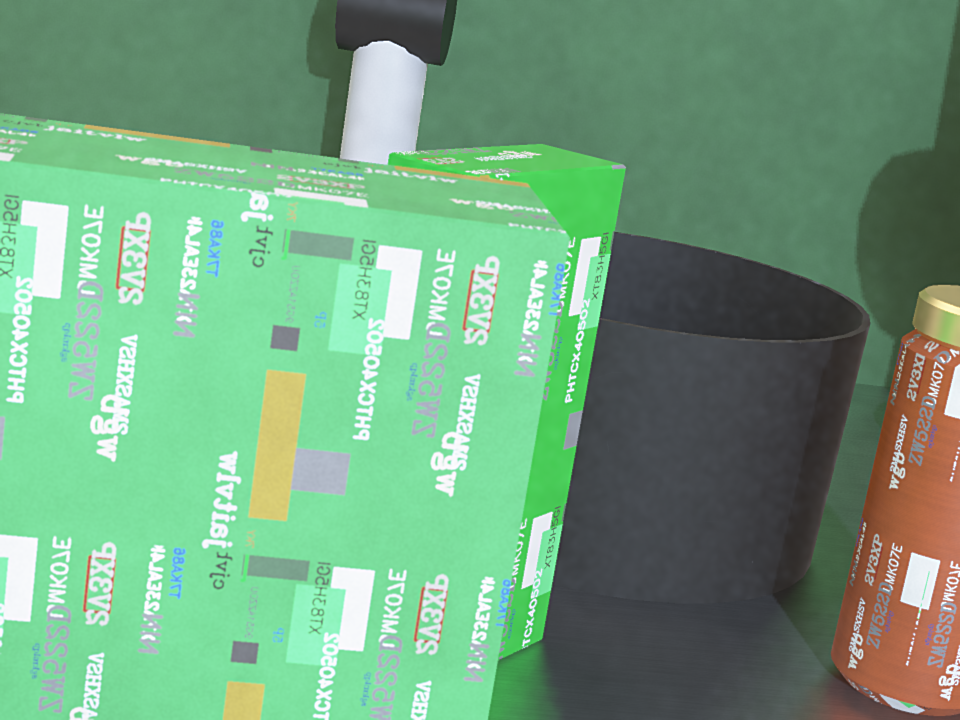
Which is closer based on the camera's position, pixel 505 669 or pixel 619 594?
pixel 505 669

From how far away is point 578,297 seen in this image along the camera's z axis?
2.006 feet

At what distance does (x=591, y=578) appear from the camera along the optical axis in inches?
28.07

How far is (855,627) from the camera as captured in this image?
0.655m

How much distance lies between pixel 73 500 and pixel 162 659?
0.143ft

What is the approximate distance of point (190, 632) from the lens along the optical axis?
0.397 metres

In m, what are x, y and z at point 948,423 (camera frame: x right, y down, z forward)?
(0.167, 0.023, 0.619)

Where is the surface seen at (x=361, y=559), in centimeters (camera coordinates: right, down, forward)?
(-2.7, 4.6, 39.7)

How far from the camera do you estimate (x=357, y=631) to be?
15.84 inches

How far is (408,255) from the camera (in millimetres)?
379

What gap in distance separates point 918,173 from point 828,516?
32.2 centimetres

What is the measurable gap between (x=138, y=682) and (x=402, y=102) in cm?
58.7

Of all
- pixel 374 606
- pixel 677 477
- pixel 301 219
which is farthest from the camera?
pixel 677 477

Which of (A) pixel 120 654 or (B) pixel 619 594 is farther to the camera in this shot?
(B) pixel 619 594

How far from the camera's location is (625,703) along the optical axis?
2.036ft

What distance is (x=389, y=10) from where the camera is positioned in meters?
0.922

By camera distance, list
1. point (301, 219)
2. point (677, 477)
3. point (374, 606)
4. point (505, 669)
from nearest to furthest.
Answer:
point (301, 219) < point (374, 606) < point (505, 669) < point (677, 477)

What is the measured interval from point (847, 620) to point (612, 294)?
10.44 inches

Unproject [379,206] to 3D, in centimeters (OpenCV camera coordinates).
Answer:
(-2.2, -3.3, 37.8)

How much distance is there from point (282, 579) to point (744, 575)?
0.369 metres

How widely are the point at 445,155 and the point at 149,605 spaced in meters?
0.224

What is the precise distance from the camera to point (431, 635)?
0.405 m
